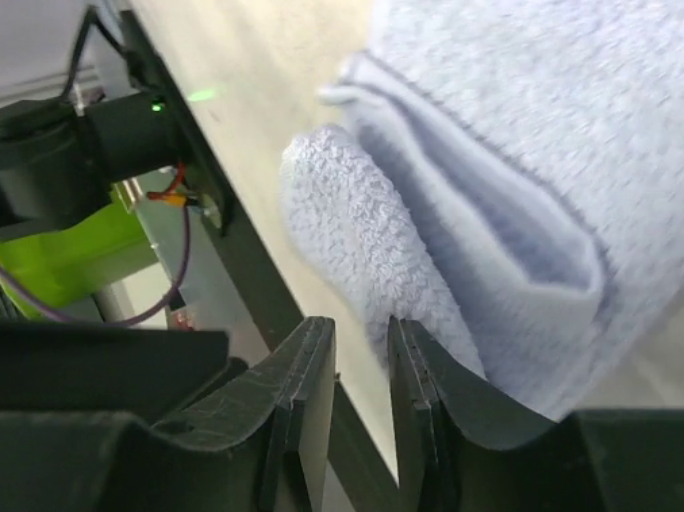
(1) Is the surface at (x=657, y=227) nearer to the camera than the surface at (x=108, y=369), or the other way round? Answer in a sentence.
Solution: Between the surface at (x=108, y=369) and the surface at (x=657, y=227), the one more in the foreground is the surface at (x=657, y=227).
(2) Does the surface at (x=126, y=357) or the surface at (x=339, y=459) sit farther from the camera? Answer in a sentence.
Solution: For the surface at (x=126, y=357) versus the surface at (x=339, y=459), the deeper object is the surface at (x=339, y=459).
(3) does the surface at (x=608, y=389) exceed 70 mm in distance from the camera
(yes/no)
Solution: Yes
